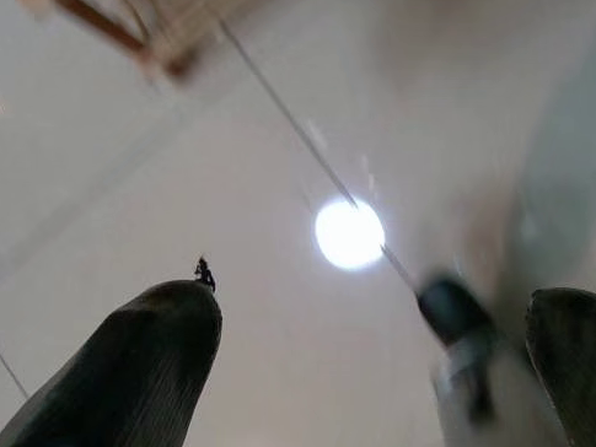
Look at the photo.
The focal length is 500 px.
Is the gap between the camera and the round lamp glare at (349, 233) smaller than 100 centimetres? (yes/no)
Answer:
Yes
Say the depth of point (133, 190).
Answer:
That's 75.8 centimetres.
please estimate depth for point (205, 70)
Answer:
70.2 centimetres.
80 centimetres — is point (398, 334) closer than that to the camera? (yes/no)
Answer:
Yes
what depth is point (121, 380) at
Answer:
Approximately 6.6 centimetres.
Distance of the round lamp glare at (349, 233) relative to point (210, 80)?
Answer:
Estimated: 28.2 centimetres.
